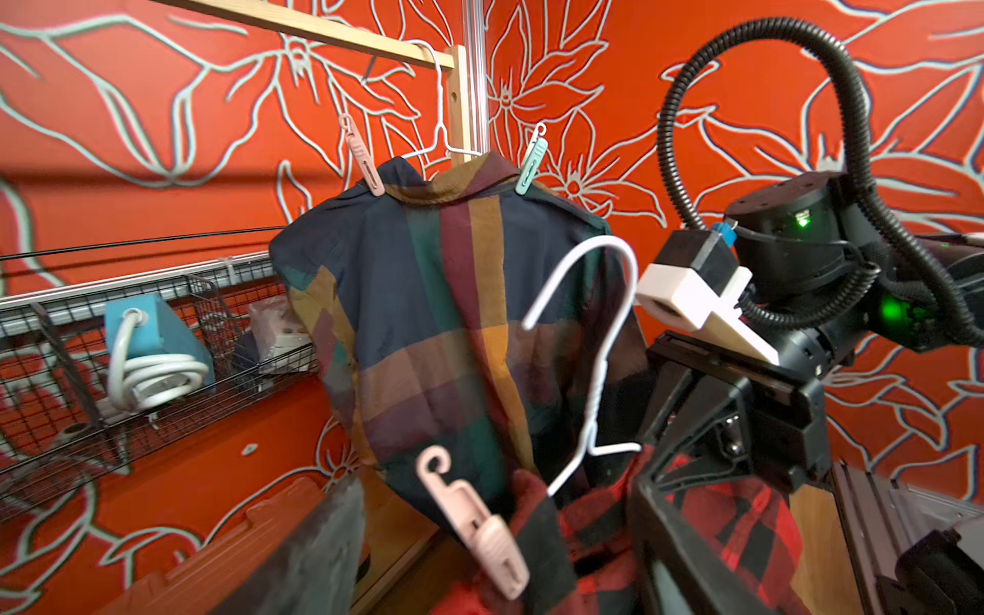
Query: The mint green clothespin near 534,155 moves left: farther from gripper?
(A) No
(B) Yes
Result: (A) No
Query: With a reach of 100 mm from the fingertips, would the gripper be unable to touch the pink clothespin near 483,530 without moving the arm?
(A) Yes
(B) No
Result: (B) No
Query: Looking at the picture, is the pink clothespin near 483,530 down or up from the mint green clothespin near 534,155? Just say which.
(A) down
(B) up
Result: (A) down
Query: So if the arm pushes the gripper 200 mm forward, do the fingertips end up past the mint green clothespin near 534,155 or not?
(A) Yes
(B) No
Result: (B) No
